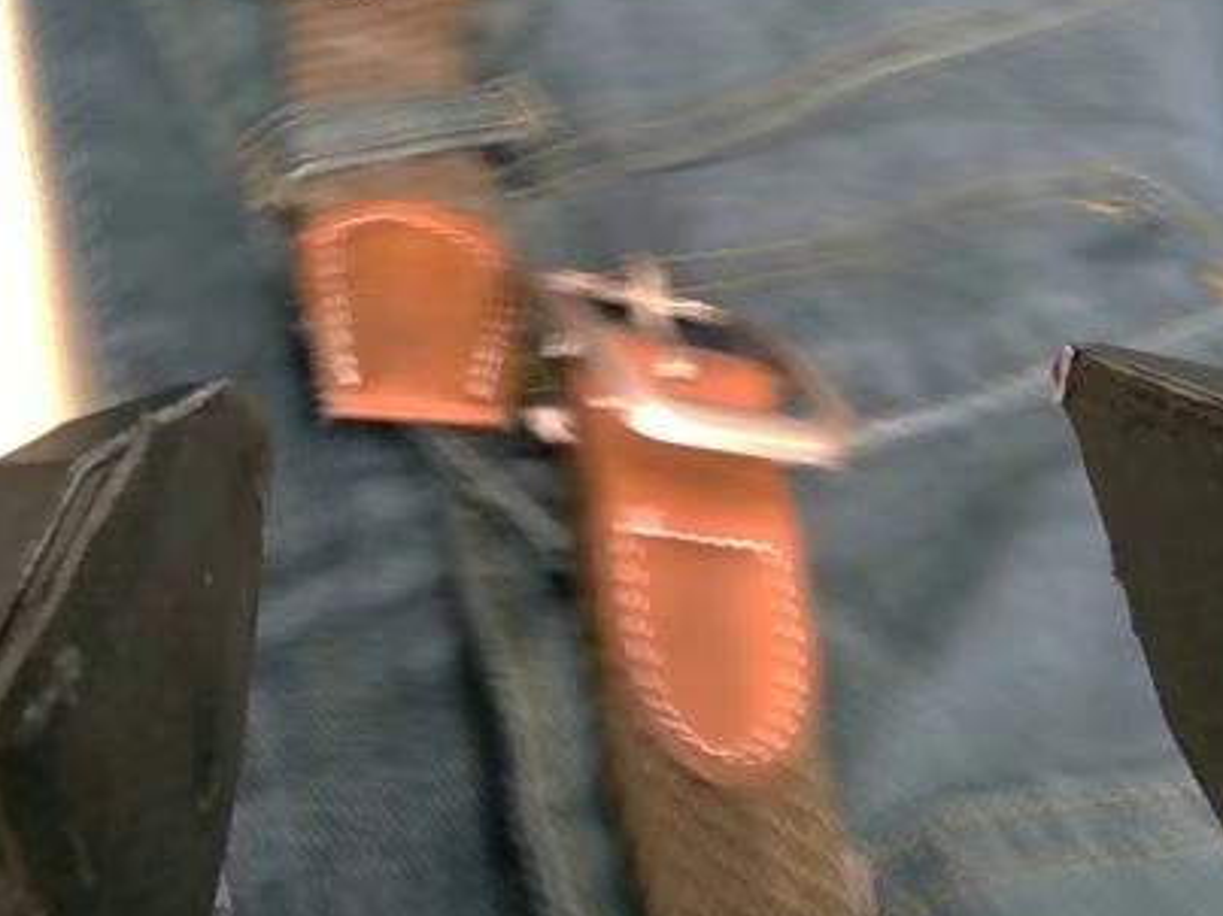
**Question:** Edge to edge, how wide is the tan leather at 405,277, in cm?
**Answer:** Approx. 3.0 cm

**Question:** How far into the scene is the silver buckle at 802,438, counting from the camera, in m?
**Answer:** Approx. 0.168 m

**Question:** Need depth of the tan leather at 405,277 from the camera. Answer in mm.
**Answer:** Approx. 172 mm

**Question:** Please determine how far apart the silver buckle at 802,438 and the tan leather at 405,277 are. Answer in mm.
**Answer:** Approx. 61 mm

